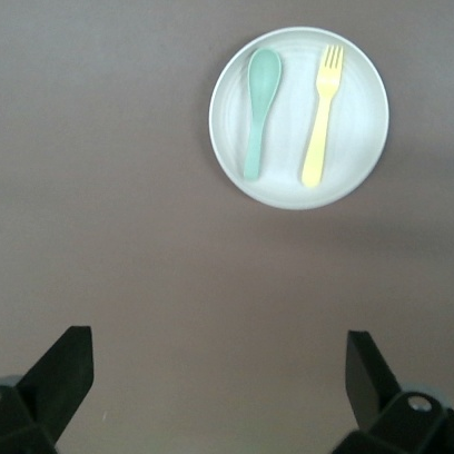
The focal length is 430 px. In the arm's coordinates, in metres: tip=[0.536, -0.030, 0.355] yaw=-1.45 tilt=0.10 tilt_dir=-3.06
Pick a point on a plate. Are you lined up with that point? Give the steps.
Plate: pixel (298, 186)
Going straight down, the gripper lands at: (239, 189)
Gap right in the image ≈ 0.071 m
Gap up in the image ≈ 0.000 m
Image right, in the arm's axes = (cos(yaw), sin(yaw)) = (cos(-1.45), sin(-1.45)) = (0.121, -0.993)
Image up, in the arm's axes = (-sin(yaw), cos(yaw)) = (0.993, 0.121)
Move = gap right × image right + gap up × image up = 0.071 × (0.121, -0.993) + 0.000 × (0.993, 0.121) = (0.009, -0.071) m
Target = tip + move = (0.536, -0.030) + (0.009, -0.071) = (0.545, -0.101) m
Length of the move = √(0.009² + (-0.071)²) = 0.072 m
Lined up (within 0.02 m)? 0.072 ≥ 0.02, so no
